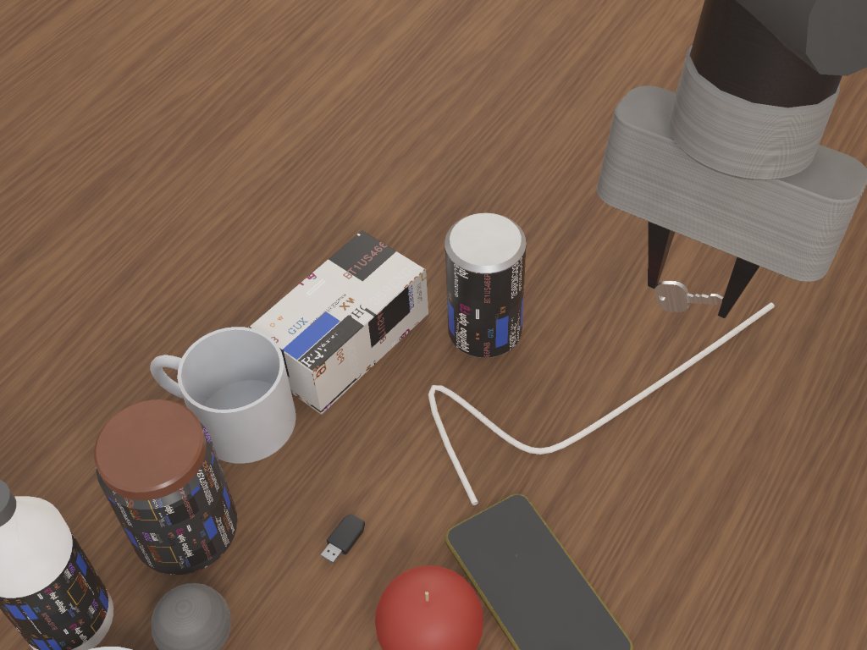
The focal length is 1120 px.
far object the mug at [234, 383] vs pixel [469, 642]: the mug at [234, 383]
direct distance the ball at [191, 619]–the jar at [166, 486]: 9.8 cm
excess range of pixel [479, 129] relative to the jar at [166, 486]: 39.9 cm
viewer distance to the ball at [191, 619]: 78.3 cm
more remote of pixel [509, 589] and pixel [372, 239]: pixel [372, 239]
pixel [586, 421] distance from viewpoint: 93.7 cm
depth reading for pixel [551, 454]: 91.9 cm
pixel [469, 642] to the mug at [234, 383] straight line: 32.7 cm
